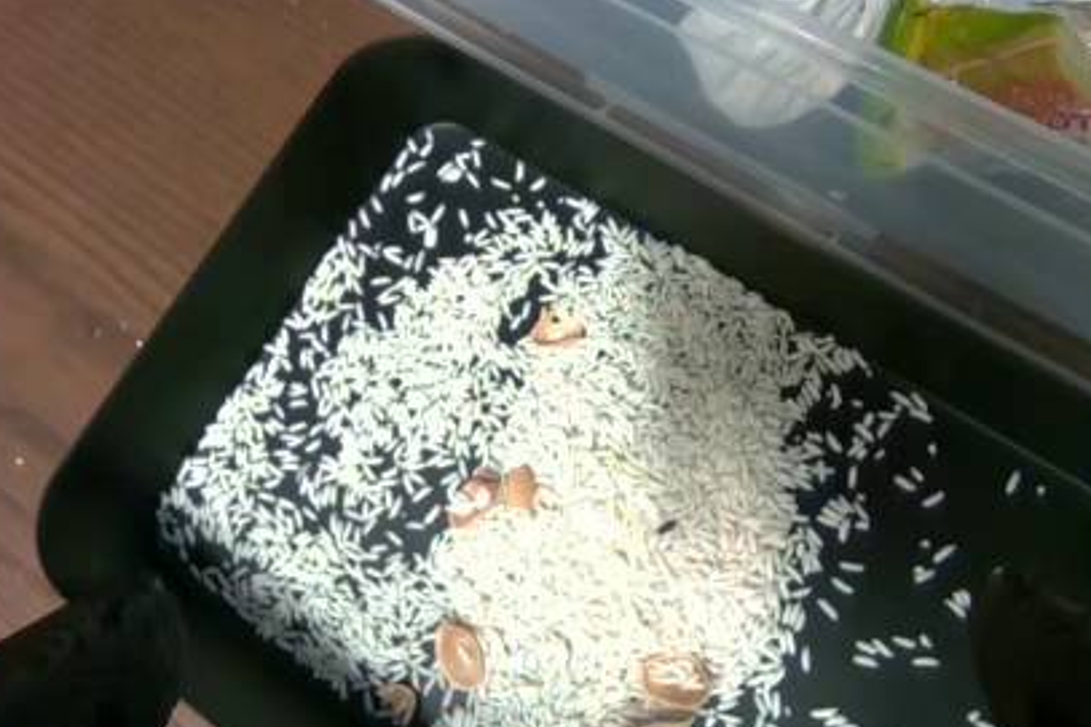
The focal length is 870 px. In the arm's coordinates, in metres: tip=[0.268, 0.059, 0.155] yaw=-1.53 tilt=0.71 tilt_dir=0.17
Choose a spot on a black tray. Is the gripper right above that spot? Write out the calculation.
Black tray: pixel (411, 87)
Going straight down, the gripper lands at: (627, 562)
Gap right in the picture ≈ -0.066 m
Gap up in the picture ≈ 0.143 m
Picture right, in the arm's axes = (cos(yaw), sin(yaw)) = (cos(-1.53), sin(-1.53)) = (0.041, -0.999)
Picture up, in the arm's axes = (-sin(yaw), cos(yaw)) = (0.999, 0.041)
Move = gap right · picture right + gap up · picture up = -0.066 · (0.041, -0.999) + 0.143 · (0.999, 0.041) = (0.140, 0.072) m
Goal = tip + move = (0.268, 0.059) + (0.140, 0.072) = (0.408, 0.131) m
Length of the move = √(0.140² + 0.072²) = 0.157 m
Lined up (within 0.02 m)? 0.157 ≥ 0.02, so no
